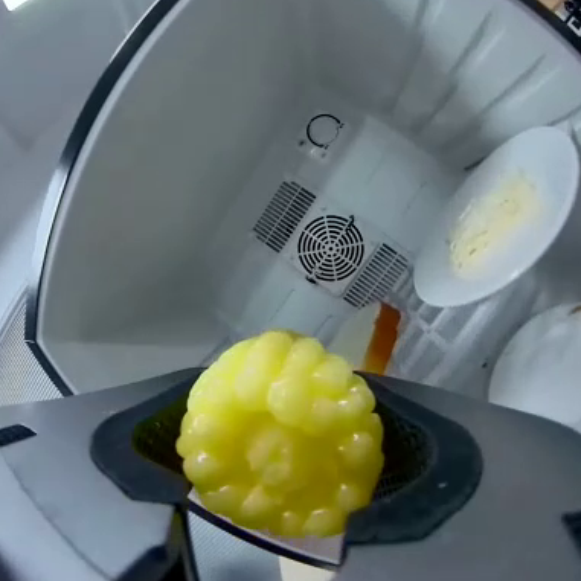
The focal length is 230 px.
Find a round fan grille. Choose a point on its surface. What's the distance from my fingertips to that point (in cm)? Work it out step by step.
Where the fingertips would meet: pixel (270, 369), depth: about 10.7 cm
Round fan grille: pixel (330, 243), depth: about 26.5 cm
Ahead = object depth - fingertip depth = 26.5 - 10.7 = 15.8 cm
Right of the fingertips: about 6.0 cm
Down from the fingertips: about -7.5 cm
Distance = sqrt(ahead^2 + right^2 + down^2) = sqrt(15.8^2 + 6.0^2 + (-7.5)^2) = 18.5 cm
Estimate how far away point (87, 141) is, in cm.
9.4
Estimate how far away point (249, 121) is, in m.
0.195
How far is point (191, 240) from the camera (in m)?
0.238
